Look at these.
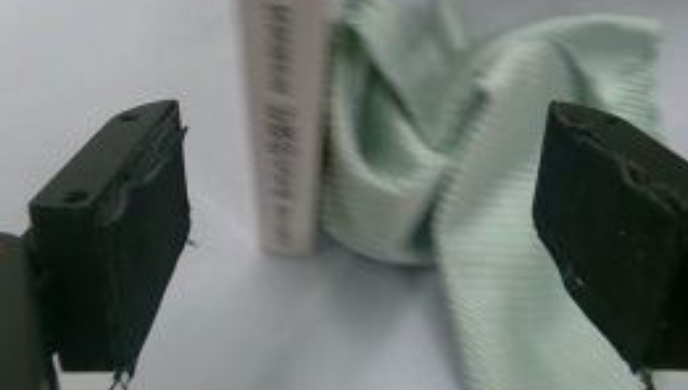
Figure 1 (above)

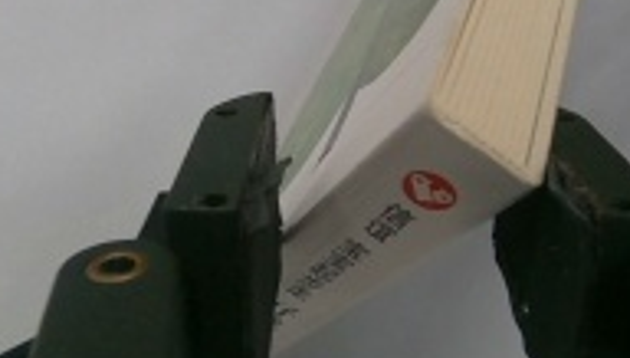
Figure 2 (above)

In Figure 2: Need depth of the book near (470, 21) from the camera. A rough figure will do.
about 9 centimeters
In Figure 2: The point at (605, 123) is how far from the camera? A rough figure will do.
about 25 centimeters
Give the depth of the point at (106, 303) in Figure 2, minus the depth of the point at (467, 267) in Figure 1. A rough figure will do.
-10 centimeters
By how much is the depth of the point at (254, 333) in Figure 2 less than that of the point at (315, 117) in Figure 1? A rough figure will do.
4 centimeters
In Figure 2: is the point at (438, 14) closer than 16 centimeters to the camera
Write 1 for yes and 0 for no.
1
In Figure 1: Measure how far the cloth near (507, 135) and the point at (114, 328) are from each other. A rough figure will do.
about 13 centimeters
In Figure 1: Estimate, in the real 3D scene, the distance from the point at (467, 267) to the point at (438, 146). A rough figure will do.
about 4 centimeters
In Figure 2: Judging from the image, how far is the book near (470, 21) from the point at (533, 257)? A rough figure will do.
about 3 centimeters
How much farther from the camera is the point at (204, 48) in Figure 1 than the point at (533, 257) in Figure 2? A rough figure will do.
13 centimeters
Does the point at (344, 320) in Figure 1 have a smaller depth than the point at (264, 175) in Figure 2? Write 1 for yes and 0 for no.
0
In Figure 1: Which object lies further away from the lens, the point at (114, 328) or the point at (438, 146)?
the point at (438, 146)
